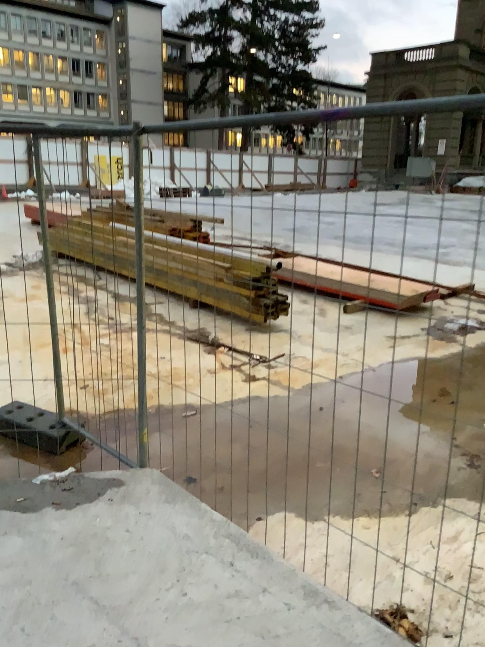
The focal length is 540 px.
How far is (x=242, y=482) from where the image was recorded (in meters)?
2.95

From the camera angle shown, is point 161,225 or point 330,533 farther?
point 330,533

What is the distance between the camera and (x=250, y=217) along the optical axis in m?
2.04

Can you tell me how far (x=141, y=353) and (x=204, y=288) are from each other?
0.55 metres

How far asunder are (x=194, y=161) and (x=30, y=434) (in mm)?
2042

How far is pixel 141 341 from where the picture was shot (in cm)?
261

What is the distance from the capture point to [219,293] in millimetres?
2268

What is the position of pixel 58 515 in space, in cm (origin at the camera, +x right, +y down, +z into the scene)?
(-83, 90, 242)

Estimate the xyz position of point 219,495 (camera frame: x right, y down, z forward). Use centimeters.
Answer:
(-12, 96, 288)

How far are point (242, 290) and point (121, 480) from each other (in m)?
1.19

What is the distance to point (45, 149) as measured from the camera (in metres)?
2.99

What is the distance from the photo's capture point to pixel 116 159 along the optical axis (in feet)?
8.51

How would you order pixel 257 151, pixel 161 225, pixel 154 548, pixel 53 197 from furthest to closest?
pixel 53 197
pixel 161 225
pixel 154 548
pixel 257 151

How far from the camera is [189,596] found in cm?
193

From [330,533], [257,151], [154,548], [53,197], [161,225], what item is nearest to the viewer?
[257,151]

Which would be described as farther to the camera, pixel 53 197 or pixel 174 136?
pixel 53 197

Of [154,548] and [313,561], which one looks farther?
[313,561]

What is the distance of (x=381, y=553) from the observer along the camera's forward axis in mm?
2504

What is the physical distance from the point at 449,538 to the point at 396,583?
40 cm

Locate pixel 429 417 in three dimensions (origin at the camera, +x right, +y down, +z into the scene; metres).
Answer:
(1.37, 0.73, 3.89)

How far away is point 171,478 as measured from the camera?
10.6 ft

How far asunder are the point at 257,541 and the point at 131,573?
0.77m

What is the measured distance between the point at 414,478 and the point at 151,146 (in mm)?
2269
